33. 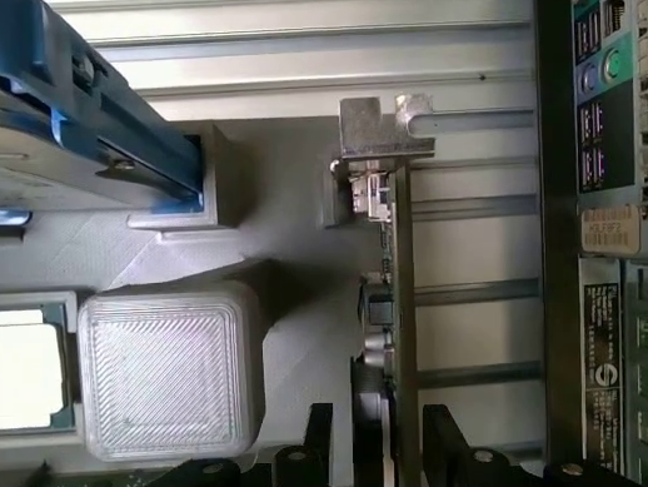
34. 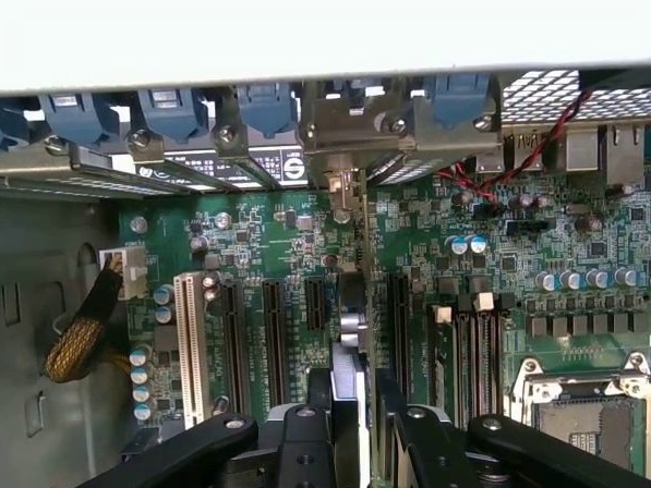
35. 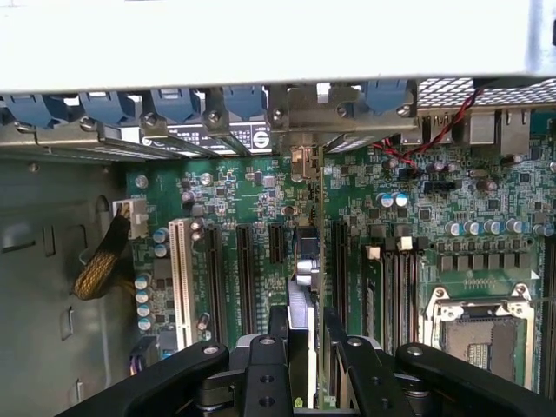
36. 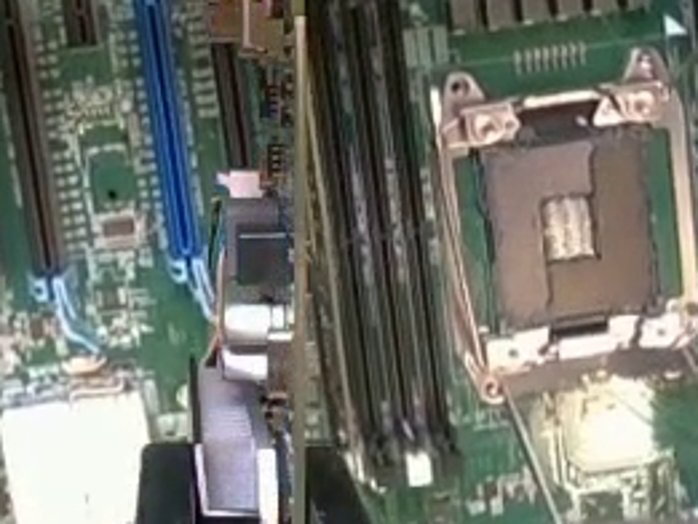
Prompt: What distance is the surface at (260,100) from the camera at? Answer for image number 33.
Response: The depth is 22.6 cm.

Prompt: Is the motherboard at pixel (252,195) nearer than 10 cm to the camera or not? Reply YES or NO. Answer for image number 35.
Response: NO

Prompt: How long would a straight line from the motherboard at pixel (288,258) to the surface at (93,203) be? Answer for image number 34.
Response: Roughly 9.6 cm.

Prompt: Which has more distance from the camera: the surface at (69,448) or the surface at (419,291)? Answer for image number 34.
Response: Farther: the surface at (419,291)

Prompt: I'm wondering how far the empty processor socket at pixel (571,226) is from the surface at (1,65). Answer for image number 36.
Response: Close to 17.6 cm.

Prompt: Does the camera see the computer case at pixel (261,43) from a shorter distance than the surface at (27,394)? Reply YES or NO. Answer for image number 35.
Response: YES

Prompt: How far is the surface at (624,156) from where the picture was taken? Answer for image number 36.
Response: Roughly 33.0 cm.

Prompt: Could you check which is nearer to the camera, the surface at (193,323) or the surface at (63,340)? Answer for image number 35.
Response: The surface at (63,340) sits closer.

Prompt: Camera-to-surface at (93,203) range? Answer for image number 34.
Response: 20.0 cm or so.

